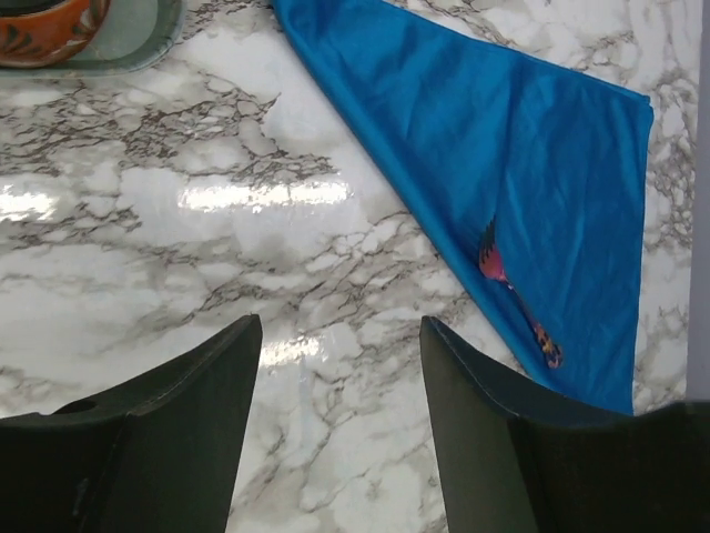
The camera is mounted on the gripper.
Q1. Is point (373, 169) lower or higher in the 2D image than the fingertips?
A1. Higher.

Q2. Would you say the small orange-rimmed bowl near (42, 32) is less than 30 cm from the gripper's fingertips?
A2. Yep.

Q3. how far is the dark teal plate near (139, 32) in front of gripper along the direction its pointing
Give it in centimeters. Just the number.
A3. 14.7

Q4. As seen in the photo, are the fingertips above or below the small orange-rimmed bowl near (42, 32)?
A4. Below.

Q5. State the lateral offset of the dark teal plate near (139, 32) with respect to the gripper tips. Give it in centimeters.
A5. left by 10.2

